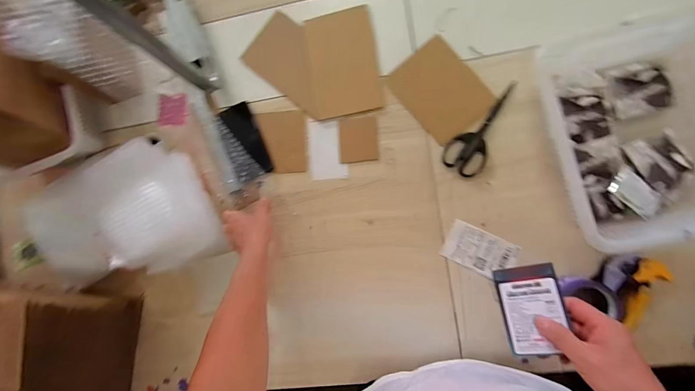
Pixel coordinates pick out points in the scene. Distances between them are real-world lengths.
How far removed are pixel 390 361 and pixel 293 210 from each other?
0.352m

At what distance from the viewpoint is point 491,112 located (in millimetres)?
643

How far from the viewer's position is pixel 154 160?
622 millimetres

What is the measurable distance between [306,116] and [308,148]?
0.067 metres

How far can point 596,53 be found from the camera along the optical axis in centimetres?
59.6

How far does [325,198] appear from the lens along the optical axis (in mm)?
675

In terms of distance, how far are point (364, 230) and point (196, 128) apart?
43.0 centimetres

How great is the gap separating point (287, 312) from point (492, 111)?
574mm

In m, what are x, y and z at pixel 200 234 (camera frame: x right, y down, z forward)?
(-0.288, 0.077, 0.636)

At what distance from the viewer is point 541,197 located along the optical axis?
24.76 inches

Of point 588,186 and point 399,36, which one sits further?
point 399,36

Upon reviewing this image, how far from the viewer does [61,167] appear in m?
0.695

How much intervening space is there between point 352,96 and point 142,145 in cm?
42.3

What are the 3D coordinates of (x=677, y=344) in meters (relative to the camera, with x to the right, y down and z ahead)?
(0.572, 0.259, 0.574)

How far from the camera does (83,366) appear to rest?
1.982 feet

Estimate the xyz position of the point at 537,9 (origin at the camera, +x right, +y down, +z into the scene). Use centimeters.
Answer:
(34.2, -33.4, 60.0)

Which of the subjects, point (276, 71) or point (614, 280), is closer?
point (614, 280)

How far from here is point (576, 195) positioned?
516mm

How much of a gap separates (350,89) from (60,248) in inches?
27.83

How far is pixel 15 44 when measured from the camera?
1.867ft

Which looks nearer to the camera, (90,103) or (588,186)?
(588,186)
